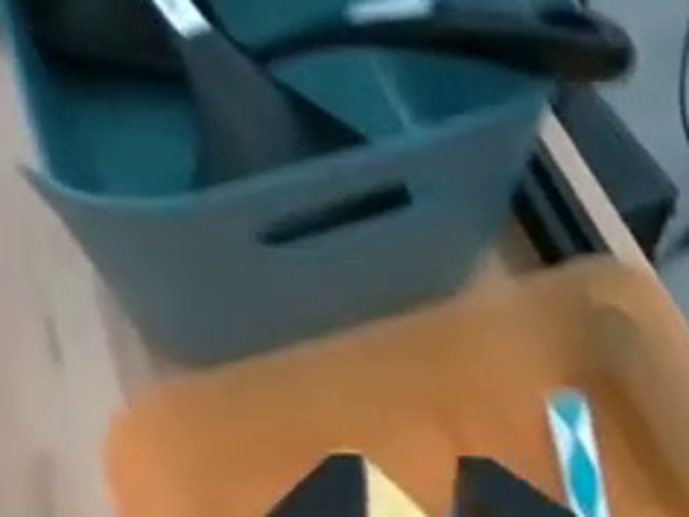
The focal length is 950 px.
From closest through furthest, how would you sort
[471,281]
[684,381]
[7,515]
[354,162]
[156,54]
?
1. [354,162]
2. [684,381]
3. [7,515]
4. [471,281]
5. [156,54]

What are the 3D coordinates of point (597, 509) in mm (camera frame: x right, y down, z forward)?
(87, 87, 323)

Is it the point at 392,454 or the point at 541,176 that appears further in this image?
the point at 541,176

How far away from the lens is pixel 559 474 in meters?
0.337

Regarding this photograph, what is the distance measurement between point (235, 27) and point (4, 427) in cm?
23.4

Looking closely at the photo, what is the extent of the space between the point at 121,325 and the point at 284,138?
0.347 feet

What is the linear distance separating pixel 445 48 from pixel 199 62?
105mm

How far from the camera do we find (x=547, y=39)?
27.6cm

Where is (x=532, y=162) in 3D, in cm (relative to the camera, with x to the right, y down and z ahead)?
(8.0, -4.0, 40.8)

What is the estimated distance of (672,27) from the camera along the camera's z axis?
1789 millimetres

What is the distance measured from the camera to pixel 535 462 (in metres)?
0.341

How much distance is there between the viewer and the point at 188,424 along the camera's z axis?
0.975 feet

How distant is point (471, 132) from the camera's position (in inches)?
11.36

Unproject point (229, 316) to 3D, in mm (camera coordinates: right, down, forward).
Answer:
(-40, 21, 329)

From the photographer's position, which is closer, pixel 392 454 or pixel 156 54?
pixel 392 454

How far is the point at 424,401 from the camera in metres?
0.341

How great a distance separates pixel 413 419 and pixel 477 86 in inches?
5.21

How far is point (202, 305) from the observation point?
1.053 feet

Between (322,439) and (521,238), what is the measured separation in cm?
12.8

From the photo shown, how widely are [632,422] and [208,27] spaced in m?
0.217

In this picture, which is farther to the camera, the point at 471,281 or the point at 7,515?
the point at 471,281

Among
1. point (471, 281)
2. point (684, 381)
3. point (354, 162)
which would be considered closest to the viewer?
point (354, 162)

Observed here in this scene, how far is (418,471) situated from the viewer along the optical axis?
34.0cm
